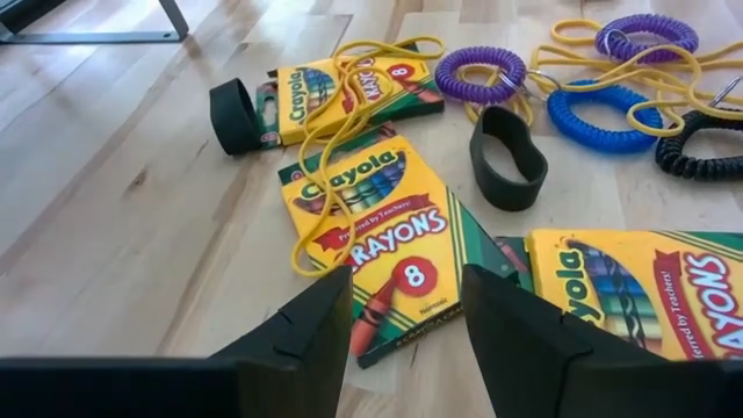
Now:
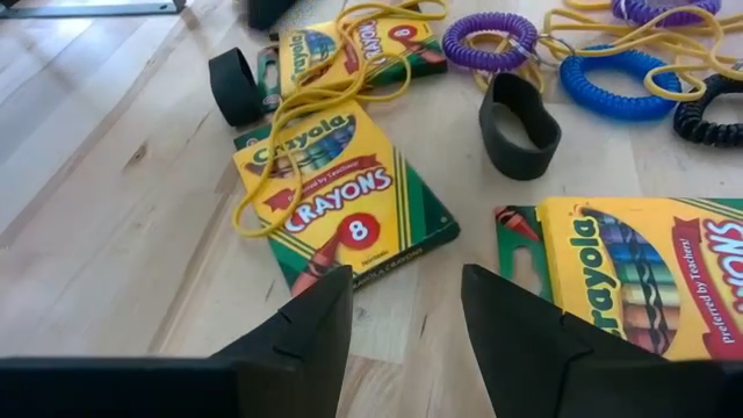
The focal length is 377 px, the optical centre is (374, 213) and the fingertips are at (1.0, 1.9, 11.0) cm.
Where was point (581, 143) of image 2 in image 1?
[568, 175]
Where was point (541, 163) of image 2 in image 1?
[529, 195]
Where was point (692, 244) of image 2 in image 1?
[673, 277]
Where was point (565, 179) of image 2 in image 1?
[553, 211]
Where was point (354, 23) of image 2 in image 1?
[353, 61]
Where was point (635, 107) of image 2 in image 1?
[619, 141]
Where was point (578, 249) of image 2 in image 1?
[564, 280]
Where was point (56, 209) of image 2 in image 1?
[55, 234]
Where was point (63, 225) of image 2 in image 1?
[61, 250]
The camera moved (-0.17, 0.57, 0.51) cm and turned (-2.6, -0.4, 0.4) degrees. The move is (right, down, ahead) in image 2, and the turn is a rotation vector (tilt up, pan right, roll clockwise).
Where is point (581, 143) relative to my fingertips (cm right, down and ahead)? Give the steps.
In image 1: (568, 175)
Lens distortion: small
Without the rotation = (568, 175) rotated by (2.6, 0.4, -0.4) degrees = (572, 156)
Parallax in y = 156 - 143 = 13 px
Pixels from centre = 156 - 213 = -57 px
Depth = (focal length * move down - pixels from centre * move ahead) / parallax = (377 * 0.57 - (-57) * 0.51) / 13 = (214.89 - (-29.07)) / 13 = 243.96 / 13 = 18.8 cm
Right of the camera = (x - centre x) * depth / focal length = (581 - 374) * 18.8 / 377 = 10.3 cm
Down from the camera = (y - centre y) * depth / focal length = (143 - 213) * 18.8 / 377 = -3.5 cm
Offset = (right, down, depth) - fingertips = (10.3, -3.5, 18.8) - (1.0, 1.9, 11.0) = (9.3, -5.4, 7.8) cm
Is that point where the fingertips would close? no
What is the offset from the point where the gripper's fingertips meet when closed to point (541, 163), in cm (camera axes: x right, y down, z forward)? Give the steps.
In image 1: (529, 195)
Lens distortion: small
Without the rotation = (529, 195) rotated by (2.6, 0.4, -0.4) degrees = (532, 177)
Parallax in y = 177 - 163 = 14 px
Pixels from centre = 177 - 213 = -36 px
Depth = (focal length * move down - pixels from centre * move ahead) / parallax = (377 * 0.57 - (-36) * 0.51) / 14 = (214.89 - (-18.36)) / 14 = 233.25 / 14 = 16.7 cm
Right of the camera = (x - centre x) * depth / focal length = (541 - 374) * 16.7 / 377 = 7.4 cm
Down from the camera = (y - centre y) * depth / focal length = (163 - 213) * 16.7 / 377 = -2.2 cm
Offset = (right, down, depth) - fingertips = (7.4, -2.2, 16.7) - (1.0, 1.9, 11.0) = (6.4, -4.1, 5.7) cm
Is that point where the fingertips would close? no
